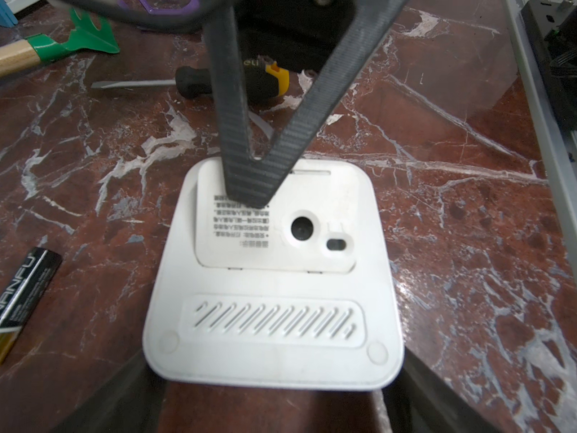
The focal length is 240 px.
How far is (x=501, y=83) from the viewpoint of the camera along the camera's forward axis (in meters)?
0.226

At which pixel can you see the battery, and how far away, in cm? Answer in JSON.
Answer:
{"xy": [12, 310], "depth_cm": 10.0}

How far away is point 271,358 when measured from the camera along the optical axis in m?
0.071

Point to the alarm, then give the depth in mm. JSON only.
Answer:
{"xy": [272, 292], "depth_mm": 80}

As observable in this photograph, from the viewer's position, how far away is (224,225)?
0.271 feet

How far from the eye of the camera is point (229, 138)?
0.258 feet

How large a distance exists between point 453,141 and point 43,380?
271 mm

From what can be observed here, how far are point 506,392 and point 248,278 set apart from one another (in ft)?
0.404

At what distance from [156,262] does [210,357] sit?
7.7 centimetres

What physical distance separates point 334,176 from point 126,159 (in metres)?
0.150

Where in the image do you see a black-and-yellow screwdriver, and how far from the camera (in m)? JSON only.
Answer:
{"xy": [261, 83], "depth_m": 0.180}

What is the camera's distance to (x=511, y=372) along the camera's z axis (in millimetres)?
116

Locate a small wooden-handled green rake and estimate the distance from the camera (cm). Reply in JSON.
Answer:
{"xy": [3, 60], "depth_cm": 18.0}

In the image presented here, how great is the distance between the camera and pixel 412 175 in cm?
16.9

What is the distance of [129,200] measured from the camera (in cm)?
14.5

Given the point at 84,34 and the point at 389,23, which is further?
the point at 84,34

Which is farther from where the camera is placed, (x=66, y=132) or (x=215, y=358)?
(x=66, y=132)

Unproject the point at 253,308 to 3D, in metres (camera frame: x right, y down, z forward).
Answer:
(-0.011, 0.027, 0.077)

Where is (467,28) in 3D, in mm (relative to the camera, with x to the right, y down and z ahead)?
(193, -191, 276)

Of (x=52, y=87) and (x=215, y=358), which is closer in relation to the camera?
(x=215, y=358)

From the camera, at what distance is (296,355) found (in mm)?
72
